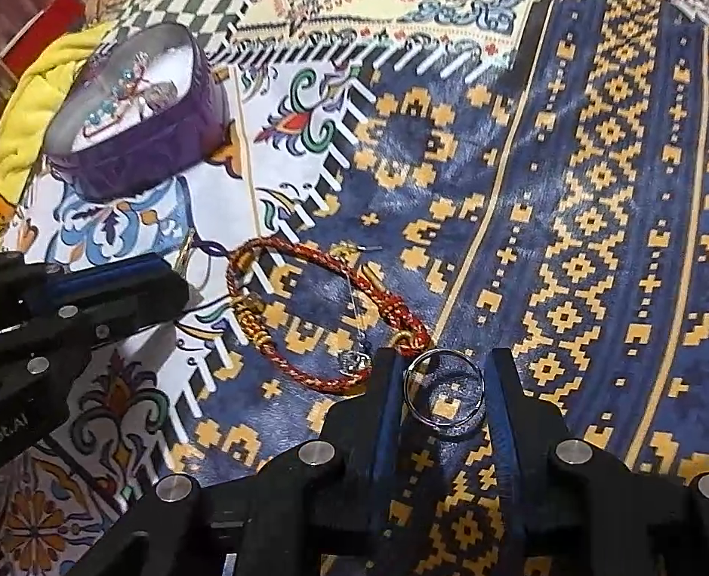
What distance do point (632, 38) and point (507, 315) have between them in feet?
0.409

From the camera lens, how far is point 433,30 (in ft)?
0.560

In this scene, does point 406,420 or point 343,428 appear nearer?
point 343,428

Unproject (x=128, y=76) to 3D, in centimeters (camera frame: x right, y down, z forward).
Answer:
(-13.3, -11.4, 22.3)

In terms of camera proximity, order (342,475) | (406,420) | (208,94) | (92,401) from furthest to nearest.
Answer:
1. (208,94)
2. (92,401)
3. (406,420)
4. (342,475)

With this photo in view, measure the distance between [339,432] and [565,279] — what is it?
0.297 ft

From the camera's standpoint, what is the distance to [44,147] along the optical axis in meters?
0.195

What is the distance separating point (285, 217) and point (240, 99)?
0.088 meters

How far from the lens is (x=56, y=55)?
45.0 cm

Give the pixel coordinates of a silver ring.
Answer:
(444, 397)

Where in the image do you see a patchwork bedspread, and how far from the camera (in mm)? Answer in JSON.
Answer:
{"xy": [602, 127], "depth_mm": 144}

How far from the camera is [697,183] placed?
0.413ft

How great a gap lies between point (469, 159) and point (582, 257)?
56mm

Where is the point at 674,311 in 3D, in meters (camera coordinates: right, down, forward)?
(0.089, 0.008, 0.109)

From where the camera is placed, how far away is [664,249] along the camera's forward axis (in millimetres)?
122

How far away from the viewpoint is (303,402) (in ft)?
0.474

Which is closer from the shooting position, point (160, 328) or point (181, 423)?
point (181, 423)

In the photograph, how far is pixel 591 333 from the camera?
0.406 feet

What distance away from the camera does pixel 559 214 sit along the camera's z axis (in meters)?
0.147
